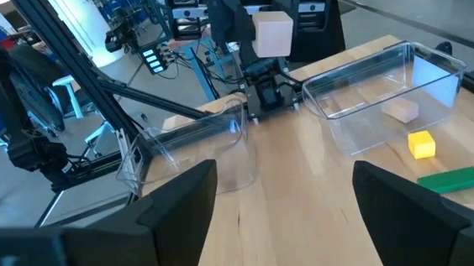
Along the gripper's pointing direction, would the green block @ x=462, y=179 lie beyond a 16 in advance? Reply YES or NO. NO
Along the gripper's pointing direction, would the tan block @ x=274, y=24 lie beyond a 10 in advance? Reply YES or NO. NO
Along the gripper's pointing direction, would the yellow block @ x=422, y=143 lie beyond a 6 in advance? Reply YES or NO. YES
Determine if the yellow block @ x=422, y=143 is positioned left of the end effector. Reply YES or NO. NO
Tell me the sideways distance I'd have to cover to line up with the green block @ x=462, y=179. Reply in plain English. The TCP must translate sideways to align with the green block @ x=462, y=179, by 10.4 in right.
